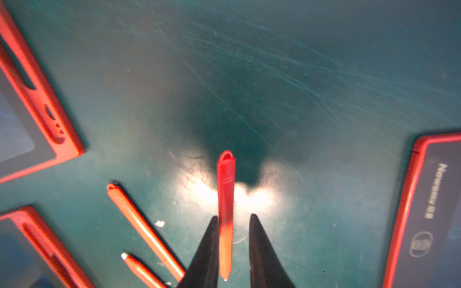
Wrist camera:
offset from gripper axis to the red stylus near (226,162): Left: 0.3 centimetres, then up: 3.3 centimetres
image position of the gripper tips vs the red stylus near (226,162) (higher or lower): Lower
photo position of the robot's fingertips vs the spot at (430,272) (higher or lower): Higher
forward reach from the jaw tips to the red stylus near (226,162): 1.4 centimetres
